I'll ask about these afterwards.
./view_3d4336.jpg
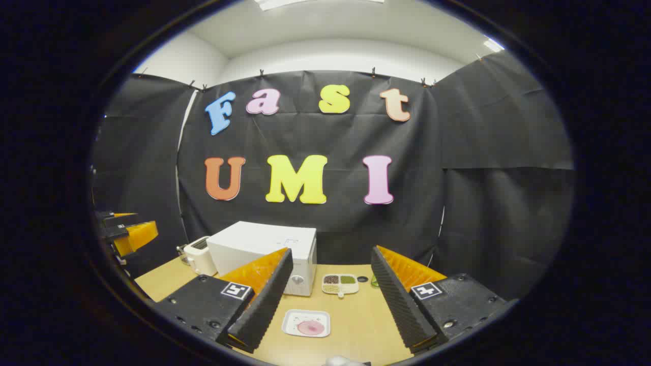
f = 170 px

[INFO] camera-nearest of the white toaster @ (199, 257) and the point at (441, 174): white toaster @ (199, 257)
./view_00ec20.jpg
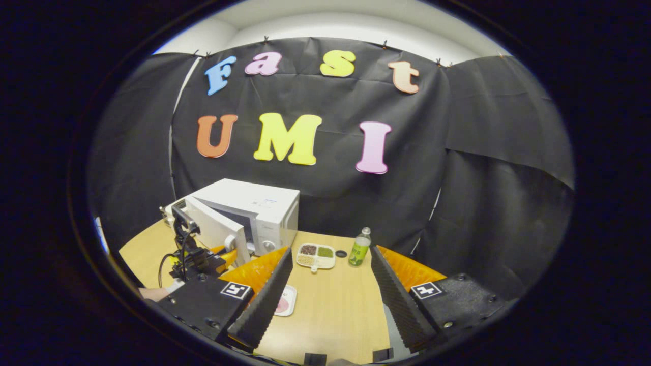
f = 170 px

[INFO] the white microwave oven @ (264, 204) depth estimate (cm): 56.5
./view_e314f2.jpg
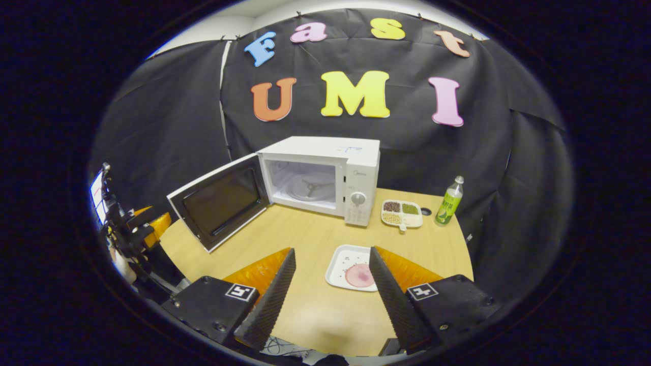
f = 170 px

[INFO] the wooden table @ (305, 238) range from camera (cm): 49.6
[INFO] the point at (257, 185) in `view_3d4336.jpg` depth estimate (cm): 88.4
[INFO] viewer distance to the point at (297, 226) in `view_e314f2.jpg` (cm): 55.3
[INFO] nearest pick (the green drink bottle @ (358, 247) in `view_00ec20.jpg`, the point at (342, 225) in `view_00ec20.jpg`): green drink bottle @ (358, 247) in `view_00ec20.jpg`
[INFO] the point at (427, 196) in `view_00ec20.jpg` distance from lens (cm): 83.1
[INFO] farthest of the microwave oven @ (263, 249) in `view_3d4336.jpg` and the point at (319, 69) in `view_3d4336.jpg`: point at (319, 69) in `view_3d4336.jpg`
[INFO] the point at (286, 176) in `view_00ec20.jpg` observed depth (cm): 87.5
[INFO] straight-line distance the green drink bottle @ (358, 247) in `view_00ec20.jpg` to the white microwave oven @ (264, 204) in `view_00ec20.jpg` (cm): 39.4
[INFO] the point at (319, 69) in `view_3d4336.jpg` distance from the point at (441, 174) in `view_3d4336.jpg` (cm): 114.5
